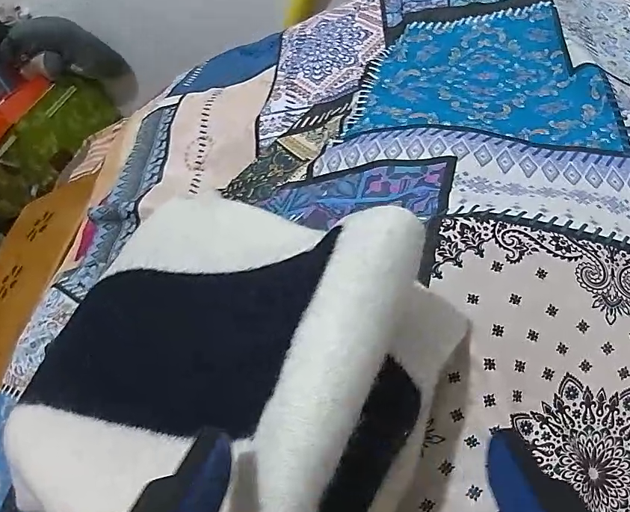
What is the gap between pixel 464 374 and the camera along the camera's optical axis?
221mm

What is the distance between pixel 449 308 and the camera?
227 mm

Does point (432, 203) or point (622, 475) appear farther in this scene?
point (432, 203)

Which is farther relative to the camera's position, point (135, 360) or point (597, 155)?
point (597, 155)

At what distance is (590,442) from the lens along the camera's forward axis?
0.192m

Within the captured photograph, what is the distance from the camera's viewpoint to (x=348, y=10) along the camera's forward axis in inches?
23.85

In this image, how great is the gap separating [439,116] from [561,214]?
0.148 metres

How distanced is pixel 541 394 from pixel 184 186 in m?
0.520

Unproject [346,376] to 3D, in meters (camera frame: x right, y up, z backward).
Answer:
(0.010, -0.040, -0.152)

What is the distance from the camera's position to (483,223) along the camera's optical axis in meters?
0.263

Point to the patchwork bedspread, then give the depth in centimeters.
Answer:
(595, 366), 21.1 centimeters

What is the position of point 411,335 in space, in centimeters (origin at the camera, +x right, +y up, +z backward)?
(4.3, -3.5, -20.2)

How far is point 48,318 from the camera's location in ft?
1.575

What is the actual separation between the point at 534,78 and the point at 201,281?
0.380 meters

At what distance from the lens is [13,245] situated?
83.6 cm

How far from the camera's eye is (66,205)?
816 millimetres

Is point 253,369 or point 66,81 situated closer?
point 253,369

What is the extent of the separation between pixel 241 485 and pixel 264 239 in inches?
5.58
